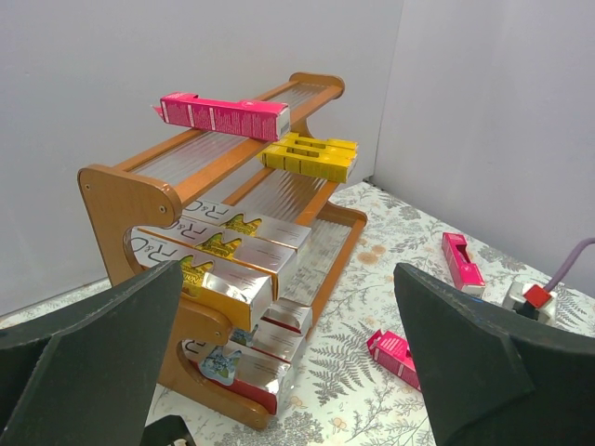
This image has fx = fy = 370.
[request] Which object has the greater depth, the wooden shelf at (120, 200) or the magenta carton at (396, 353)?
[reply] The magenta carton sits farther back.
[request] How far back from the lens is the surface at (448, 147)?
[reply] It's roughly 0.819 meters from the lens.
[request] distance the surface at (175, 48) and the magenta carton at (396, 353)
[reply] About 0.558 meters, straight-line.
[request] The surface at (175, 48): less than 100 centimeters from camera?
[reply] Yes.
